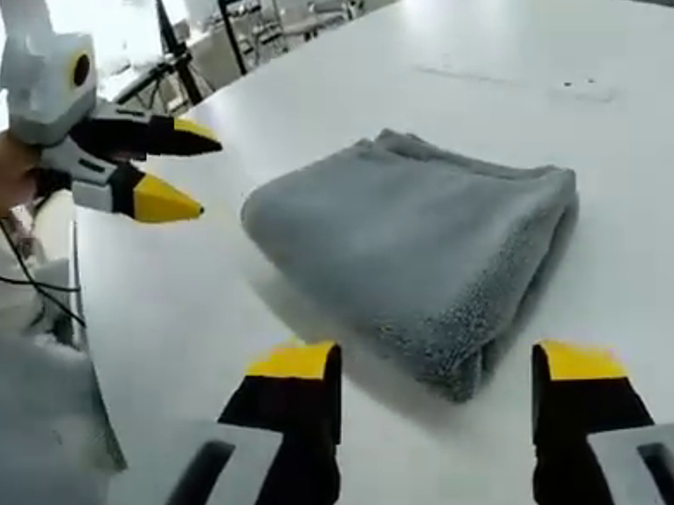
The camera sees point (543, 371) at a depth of 8.5 cm.
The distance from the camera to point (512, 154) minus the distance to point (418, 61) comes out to -21.6 cm.
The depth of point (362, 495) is 16.7 cm.
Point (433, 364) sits 16.1 cm from the camera.
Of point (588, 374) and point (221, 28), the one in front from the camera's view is point (588, 374).
